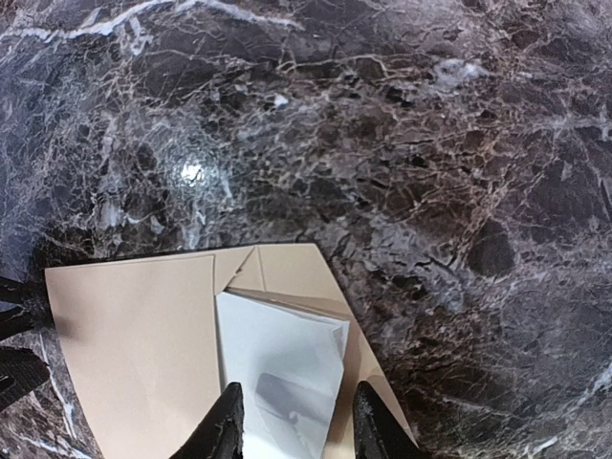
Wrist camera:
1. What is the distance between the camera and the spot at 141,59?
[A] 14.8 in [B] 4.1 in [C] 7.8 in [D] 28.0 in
B
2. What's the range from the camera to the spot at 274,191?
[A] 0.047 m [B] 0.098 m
B
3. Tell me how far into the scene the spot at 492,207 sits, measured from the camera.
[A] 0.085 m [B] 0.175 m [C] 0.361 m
A
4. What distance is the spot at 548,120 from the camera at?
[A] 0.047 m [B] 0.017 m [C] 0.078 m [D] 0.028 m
C
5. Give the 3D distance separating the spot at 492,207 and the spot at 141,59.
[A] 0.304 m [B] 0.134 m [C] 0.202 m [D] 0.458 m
B
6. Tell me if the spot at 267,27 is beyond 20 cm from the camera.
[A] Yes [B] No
B
